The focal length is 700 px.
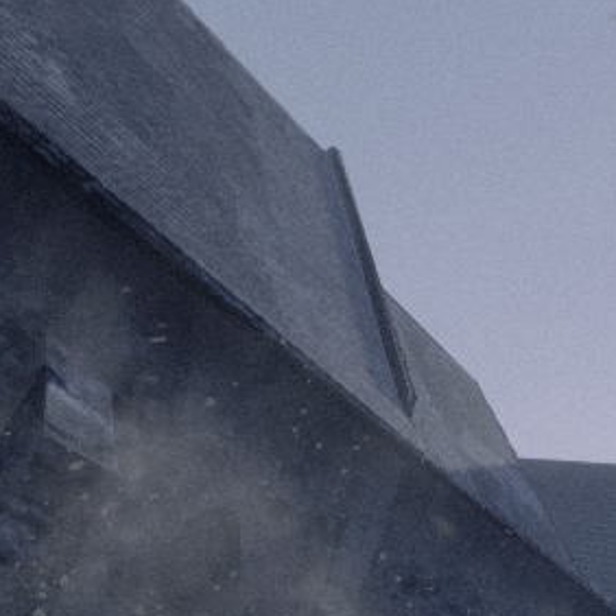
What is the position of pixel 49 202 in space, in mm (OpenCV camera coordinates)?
(-2291, -903, 6215)

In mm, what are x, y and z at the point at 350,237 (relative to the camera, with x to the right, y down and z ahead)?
(657, -1113, 12655)

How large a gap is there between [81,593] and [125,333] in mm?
2470

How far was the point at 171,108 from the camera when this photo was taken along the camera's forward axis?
9.31 metres

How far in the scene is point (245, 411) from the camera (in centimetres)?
744

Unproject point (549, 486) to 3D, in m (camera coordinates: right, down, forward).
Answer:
(6.54, 4.97, 19.50)

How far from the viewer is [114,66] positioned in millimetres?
8590

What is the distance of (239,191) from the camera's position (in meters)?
9.50

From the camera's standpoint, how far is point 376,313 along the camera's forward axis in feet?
36.4

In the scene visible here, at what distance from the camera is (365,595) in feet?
29.3

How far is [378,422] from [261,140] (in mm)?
5421

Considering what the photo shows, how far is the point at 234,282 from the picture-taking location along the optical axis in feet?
24.4

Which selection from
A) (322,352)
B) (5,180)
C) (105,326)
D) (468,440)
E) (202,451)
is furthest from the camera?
(468,440)

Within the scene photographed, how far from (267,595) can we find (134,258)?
12.7 ft

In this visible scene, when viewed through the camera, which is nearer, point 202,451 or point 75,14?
point 202,451

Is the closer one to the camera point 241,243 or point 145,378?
point 145,378

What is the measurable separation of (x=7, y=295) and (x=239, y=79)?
800 cm

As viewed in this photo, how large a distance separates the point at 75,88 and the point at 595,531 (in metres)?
15.3

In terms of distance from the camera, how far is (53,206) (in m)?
6.24

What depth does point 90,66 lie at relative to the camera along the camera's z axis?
7997 millimetres

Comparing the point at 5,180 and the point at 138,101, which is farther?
the point at 138,101

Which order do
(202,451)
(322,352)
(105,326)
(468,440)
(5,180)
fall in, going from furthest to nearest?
(468,440) > (322,352) > (202,451) > (105,326) > (5,180)

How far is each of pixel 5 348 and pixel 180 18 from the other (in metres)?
7.98
